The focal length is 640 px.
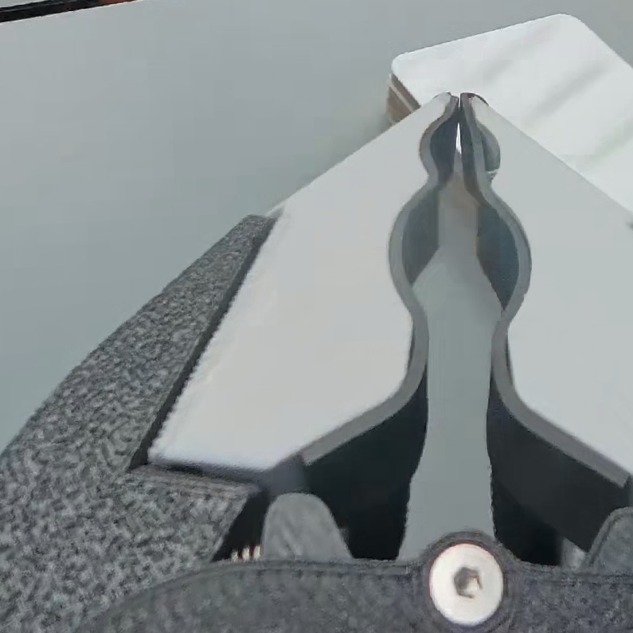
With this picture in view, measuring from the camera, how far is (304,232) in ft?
0.318

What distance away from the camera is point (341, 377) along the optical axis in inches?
3.05

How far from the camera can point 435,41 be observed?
0.615 meters

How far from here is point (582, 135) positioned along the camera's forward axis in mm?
493

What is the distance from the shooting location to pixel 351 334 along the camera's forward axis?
0.082m

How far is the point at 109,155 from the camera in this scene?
0.515 metres

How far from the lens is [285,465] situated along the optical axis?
2.81 inches

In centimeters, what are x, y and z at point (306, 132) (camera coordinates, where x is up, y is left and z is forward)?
(15.9, 0.8, 54.1)

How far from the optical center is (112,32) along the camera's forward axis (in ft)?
1.900

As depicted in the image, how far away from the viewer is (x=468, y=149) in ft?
0.385

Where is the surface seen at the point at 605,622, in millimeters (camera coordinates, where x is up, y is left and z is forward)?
(-23, -23, 52)
